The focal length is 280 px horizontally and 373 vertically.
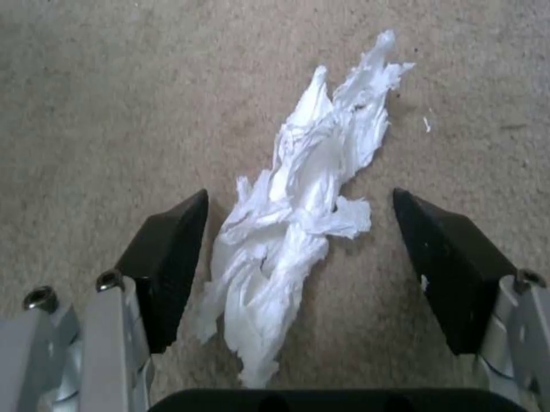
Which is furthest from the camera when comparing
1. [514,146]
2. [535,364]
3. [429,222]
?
[514,146]

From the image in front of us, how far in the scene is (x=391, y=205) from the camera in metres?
0.14

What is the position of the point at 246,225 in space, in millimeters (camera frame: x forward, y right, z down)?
(129, -13, 6)

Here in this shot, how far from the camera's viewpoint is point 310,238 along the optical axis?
0.12m

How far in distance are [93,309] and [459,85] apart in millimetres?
178

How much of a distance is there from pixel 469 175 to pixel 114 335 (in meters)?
0.16

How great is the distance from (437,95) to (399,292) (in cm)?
8.3

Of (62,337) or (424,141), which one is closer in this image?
(62,337)

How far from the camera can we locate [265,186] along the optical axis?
0.447 feet

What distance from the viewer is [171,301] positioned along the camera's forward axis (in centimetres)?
9.4

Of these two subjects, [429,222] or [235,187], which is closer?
[429,222]

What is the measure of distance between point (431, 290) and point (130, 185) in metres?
0.15

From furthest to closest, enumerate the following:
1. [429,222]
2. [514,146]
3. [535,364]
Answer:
[514,146]
[429,222]
[535,364]

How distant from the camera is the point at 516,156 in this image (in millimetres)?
136

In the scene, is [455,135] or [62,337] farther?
[455,135]

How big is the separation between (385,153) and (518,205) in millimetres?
62

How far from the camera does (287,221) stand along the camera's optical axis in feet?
0.42

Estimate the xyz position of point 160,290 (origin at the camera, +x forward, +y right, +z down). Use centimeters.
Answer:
(8.6, -3.6, 2.0)

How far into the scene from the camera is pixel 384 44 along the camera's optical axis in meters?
0.14

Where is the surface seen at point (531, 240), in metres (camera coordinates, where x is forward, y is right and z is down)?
(0.126, 0.117, 0.011)

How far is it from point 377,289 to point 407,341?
0.067ft

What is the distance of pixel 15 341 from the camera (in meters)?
0.07

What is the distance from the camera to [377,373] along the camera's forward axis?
121 mm
